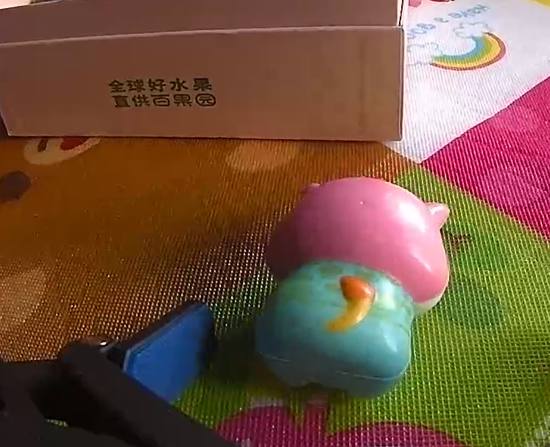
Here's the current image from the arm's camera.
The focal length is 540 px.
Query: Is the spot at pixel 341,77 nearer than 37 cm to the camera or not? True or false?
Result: True
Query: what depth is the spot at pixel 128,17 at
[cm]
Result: ~20.4 cm
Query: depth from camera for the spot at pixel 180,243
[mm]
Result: ~194 mm
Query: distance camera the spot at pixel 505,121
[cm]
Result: ~22.3 cm
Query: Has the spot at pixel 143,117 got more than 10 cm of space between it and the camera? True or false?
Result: True
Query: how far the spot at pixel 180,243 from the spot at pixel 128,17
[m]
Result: ~0.092 m
